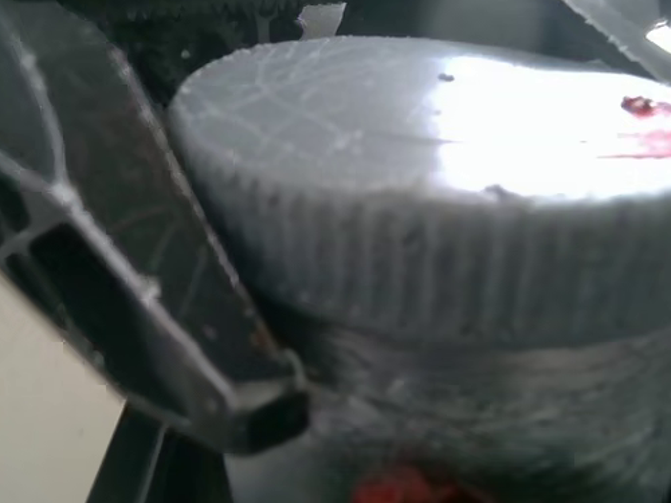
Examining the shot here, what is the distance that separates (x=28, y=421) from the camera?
12.45 inches

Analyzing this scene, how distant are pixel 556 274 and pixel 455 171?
0.043ft

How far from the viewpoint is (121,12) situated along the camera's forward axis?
0.265 feet

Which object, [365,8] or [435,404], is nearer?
[435,404]

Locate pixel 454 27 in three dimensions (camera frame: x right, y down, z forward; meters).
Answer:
(0.020, -0.038, 0.089)

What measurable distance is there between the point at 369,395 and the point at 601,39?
5.5cm

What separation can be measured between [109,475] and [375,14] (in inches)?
3.49

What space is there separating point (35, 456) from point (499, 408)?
12.62 inches

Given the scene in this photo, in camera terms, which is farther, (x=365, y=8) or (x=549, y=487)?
(x=365, y=8)

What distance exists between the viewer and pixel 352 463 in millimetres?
60

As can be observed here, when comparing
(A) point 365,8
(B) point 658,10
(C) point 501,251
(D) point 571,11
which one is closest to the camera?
(C) point 501,251

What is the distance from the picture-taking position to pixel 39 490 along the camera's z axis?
0.278m

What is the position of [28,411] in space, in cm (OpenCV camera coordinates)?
(-19.1, 10.0, 32.4)

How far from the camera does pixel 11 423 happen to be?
316 millimetres

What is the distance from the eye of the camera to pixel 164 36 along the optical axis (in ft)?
0.282

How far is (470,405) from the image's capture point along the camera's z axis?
2.17 inches

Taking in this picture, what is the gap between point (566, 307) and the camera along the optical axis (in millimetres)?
50

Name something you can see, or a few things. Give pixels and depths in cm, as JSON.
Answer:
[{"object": "jar", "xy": [469, 411], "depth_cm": 5.5}]
